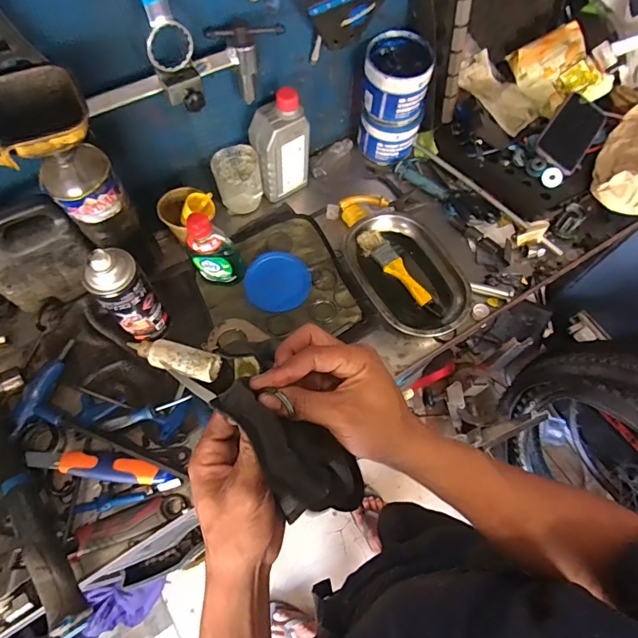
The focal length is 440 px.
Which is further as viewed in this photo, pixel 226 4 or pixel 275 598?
pixel 275 598

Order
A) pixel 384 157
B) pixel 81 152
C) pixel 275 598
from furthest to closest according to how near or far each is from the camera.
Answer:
pixel 275 598 > pixel 384 157 > pixel 81 152

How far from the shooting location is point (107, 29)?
46.7cm

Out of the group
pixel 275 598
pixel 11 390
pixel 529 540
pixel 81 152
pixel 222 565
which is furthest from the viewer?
pixel 275 598

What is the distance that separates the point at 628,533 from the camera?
1.139 feet

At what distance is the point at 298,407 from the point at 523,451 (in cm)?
115.6

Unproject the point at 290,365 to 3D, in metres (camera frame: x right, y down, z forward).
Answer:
(-0.021, 0.034, 0.326)

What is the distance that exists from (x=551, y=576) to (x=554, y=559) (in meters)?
0.025

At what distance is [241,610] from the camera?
1.051 feet

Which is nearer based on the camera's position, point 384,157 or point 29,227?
point 29,227

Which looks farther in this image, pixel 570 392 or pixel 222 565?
pixel 570 392

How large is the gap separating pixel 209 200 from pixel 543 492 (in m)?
0.538

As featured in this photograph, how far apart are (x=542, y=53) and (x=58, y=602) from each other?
105.0 centimetres

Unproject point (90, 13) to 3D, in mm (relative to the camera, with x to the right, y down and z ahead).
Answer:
(-233, -312, 451)

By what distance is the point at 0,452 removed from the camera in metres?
0.549

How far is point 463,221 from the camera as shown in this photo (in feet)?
2.401

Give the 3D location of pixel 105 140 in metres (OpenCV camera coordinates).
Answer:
(-0.266, -0.222, 0.549)

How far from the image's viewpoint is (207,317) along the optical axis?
675 millimetres

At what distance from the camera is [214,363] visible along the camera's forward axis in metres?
0.600

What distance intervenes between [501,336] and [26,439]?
114.4 cm

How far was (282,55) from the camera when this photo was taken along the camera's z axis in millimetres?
603

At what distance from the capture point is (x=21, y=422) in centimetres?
57.6

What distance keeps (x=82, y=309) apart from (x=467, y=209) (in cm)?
62.4
